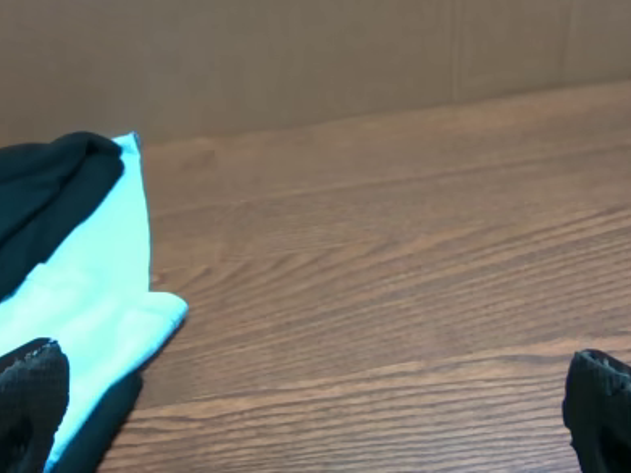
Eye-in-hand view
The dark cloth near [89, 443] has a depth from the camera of two hundred sixty-nine millimetres.
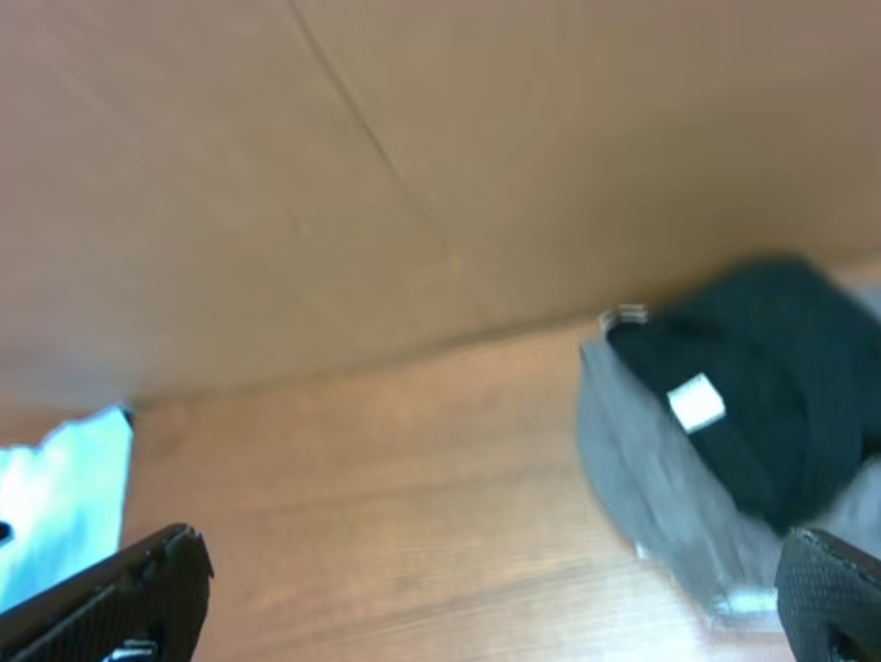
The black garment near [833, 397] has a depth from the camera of four hundred twenty-five millimetres.
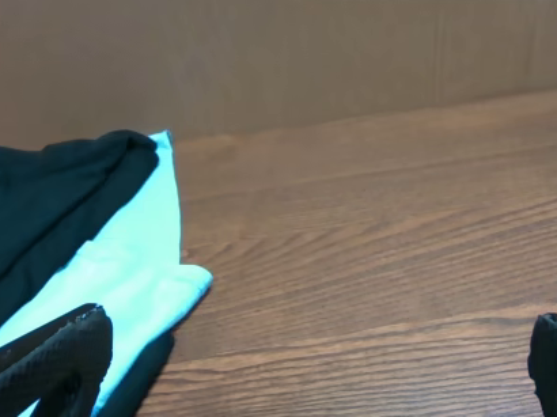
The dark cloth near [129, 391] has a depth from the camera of two hundred sixty-nine millimetres.
